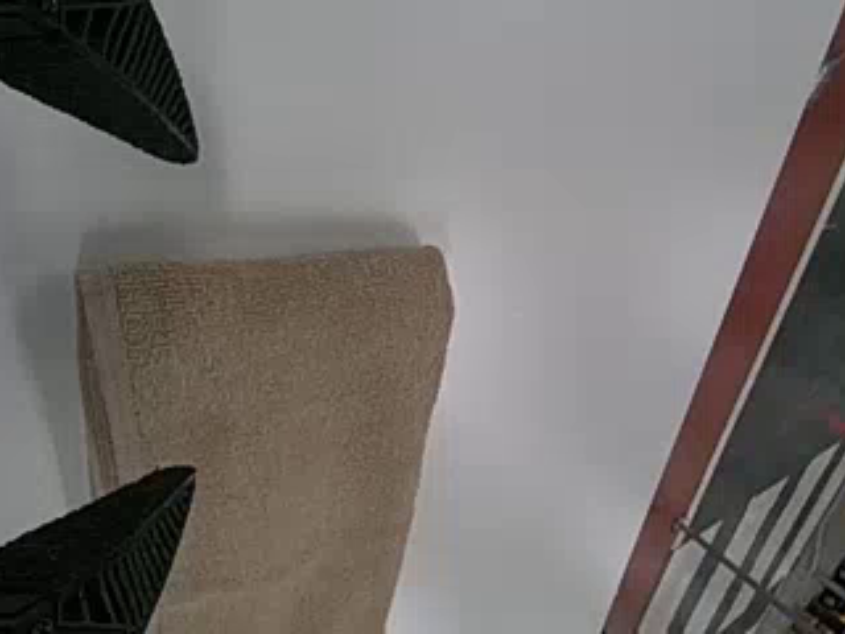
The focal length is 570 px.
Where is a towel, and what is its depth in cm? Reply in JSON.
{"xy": [278, 394], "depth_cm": 26.3}
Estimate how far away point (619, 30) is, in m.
0.311
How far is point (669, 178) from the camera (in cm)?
39.9
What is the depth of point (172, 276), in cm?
22.2
